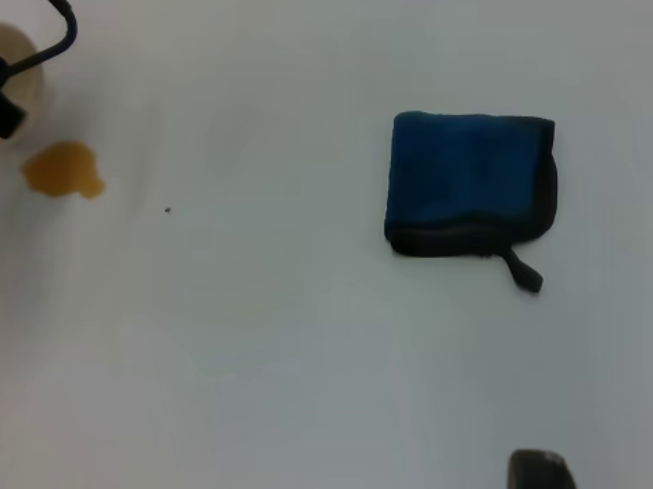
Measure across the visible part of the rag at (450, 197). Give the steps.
Physical size ≈ 11.3 cm
Endpoints: (388, 192), (557, 207)
Size in pixels = sqrt((557 - 388)^2 + (207 - 192)^2) = 170 px
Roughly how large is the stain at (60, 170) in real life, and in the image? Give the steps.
Physical size ≈ 5.5 cm
Endpoints: (21, 170), (96, 170)
Size in pixels = 96 - 21 = 75 px
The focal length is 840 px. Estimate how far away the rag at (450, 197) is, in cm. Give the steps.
Depth = focal length * physical size / size in pixels = 840 * 11.3 / 170 = 55.8 cm
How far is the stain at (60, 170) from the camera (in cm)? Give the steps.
Depth = focal length * physical size / size in pixels = 840 * 5.5 / 75 = 61.6 cm
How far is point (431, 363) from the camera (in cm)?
52.1
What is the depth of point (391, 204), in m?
0.562
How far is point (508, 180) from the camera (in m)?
0.566
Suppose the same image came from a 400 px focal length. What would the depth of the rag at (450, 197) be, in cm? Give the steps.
Depth = focal length * physical size / size in pixels = 400 * 11.3 / 170 = 26.6 cm
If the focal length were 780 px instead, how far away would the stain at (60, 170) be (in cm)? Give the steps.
Depth = focal length * physical size / size in pixels = 780 * 5.5 / 75 = 57.2 cm
